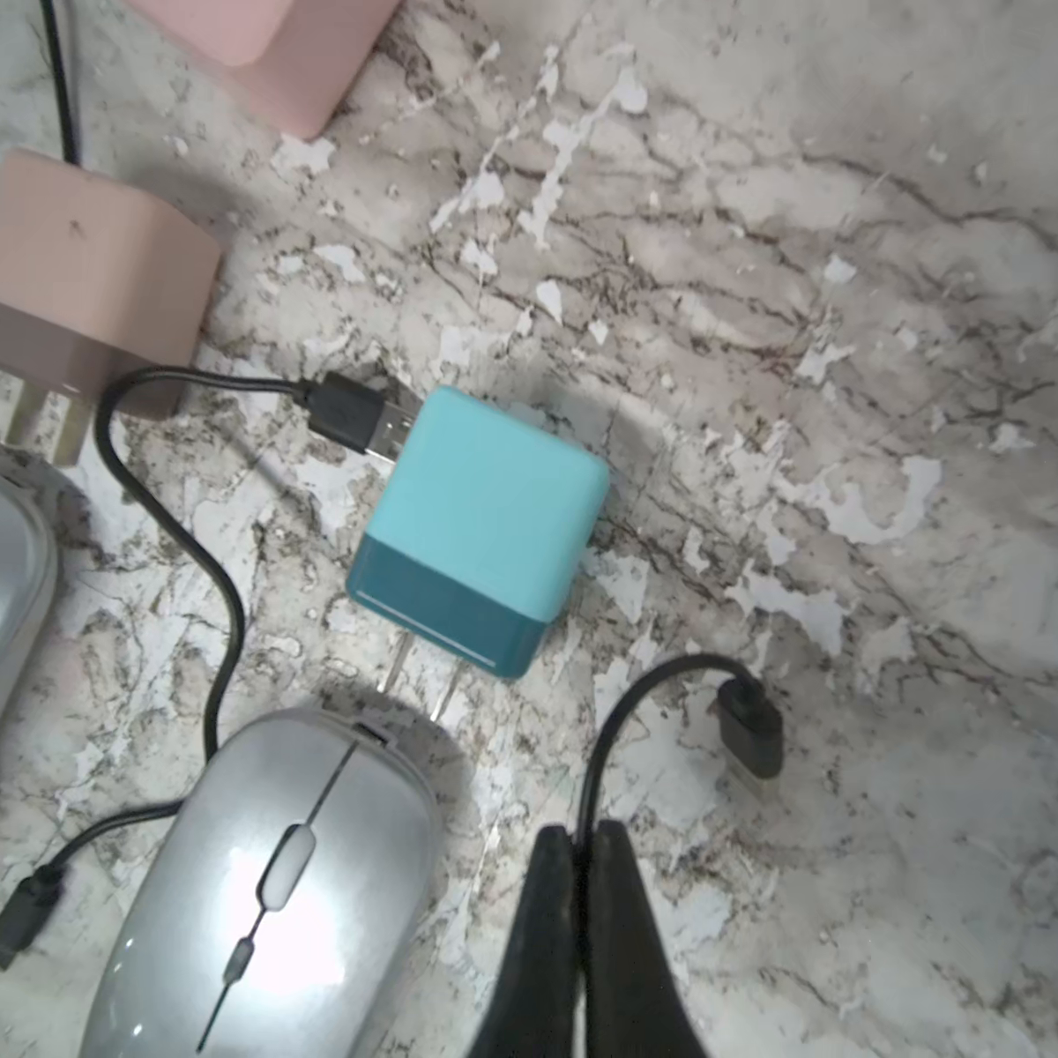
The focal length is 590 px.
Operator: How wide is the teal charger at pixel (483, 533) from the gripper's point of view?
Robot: 4.1 cm
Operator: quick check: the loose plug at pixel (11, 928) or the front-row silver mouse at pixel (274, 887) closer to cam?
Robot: The front-row silver mouse
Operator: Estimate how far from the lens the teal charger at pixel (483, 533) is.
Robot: 11.5 cm
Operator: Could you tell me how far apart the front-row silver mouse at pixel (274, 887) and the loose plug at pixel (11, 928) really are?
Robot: 8.4 cm
